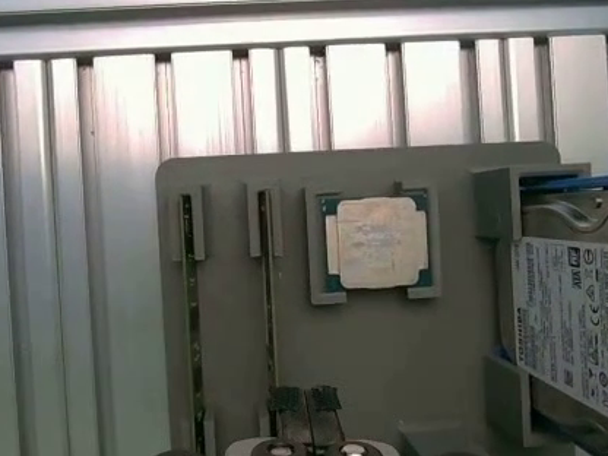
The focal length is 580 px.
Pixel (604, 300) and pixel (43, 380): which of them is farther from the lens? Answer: pixel (43, 380)
